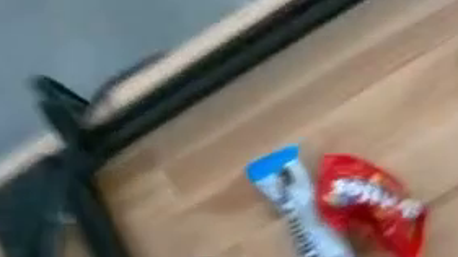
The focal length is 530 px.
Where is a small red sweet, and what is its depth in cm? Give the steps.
Location: (364, 199)
Endpoints: (318, 179), (422, 229)
Span in the image = √((422 - 318)² + (229 - 179)²) = 115 px
Real span ≈ 6.7 cm
Distance from the camera = focal length × real span / span in the image = 530 × 6.7 / 115 = 30.9 cm
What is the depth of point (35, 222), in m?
0.35
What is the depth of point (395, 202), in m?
0.30
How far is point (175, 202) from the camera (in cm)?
35.8
